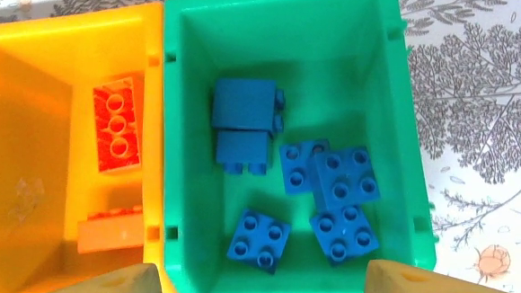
**Question:** Is nudging the red-orange plastic brick at 119,135 to the left in the camera frame the way to close the gap between it and the gripper?
**Answer:** no

**Question:** If the orange-yellow bin at 37,184 gets towed away from the middle of the image, which side goes first, left or right?
**Answer:** left

**Question:** Does the left side of the frame lie nearer to the orange-yellow bin at 37,184 than the right side does?
**Answer:** yes

